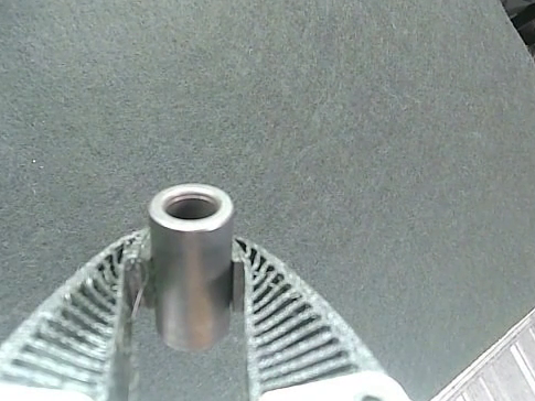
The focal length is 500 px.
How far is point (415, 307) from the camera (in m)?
0.283
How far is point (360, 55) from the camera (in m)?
0.327
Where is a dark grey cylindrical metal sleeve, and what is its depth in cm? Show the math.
Pixel: (201, 273)
Edge pixels: (191, 184), (191, 349)
Span in pixels = 349 - 184 = 165 px
Actual span ≈ 4.1 cm
Distance from the camera = focal length * actual span / span in pixels = 500 * 4.1 / 165 = 12.4 cm
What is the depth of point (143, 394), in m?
0.216
